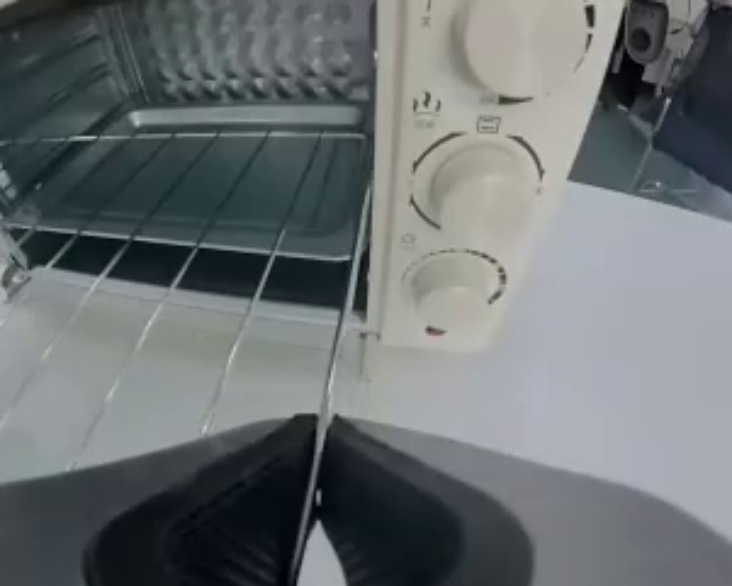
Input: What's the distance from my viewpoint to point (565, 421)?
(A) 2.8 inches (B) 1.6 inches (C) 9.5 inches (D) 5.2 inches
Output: C
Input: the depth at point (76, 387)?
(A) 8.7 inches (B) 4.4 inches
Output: A
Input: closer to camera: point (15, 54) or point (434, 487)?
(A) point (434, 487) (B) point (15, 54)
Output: A
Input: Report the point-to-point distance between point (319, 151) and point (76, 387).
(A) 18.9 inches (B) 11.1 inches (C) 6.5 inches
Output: B
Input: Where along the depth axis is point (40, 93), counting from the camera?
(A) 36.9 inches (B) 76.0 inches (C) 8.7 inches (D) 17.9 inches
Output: C
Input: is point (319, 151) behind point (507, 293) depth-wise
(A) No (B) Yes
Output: B
